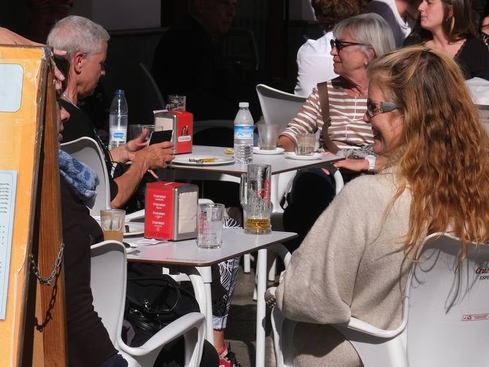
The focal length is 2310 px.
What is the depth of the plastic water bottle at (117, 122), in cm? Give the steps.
Opposite edges: (118, 89), (118, 146)
Physical span ≈ 24.7 cm
Apparent span = 146 - 89 = 57 px
Distance = focal length × physical span / apparent span = 2310 × 24.7 / 57 = 1001.0 cm
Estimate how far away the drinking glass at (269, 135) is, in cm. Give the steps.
Opposite edges: (268, 123), (268, 150)
Physical span ≈ 12.2 cm
Apparent span = 150 - 123 = 27 px
Distance = focal length × physical span / apparent span = 2310 × 12.2 / 27 = 1043.8 cm
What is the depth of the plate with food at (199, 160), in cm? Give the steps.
Opposite edges: (173, 159), (234, 162)
Physical span ≈ 25.6 cm
Apparent span = √((234 - 173)² + (162 - 159)²) = 61 px
Distance = focal length × physical span / apparent span = 2310 × 25.6 / 61 = 969.4 cm
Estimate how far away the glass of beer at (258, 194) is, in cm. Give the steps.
Opposite edges: (256, 163), (256, 234)
Physical span ≈ 23.4 cm
Apparent span = 234 - 163 = 71 px
Distance = focal length × physical span / apparent span = 2310 × 23.4 / 71 = 761.3 cm
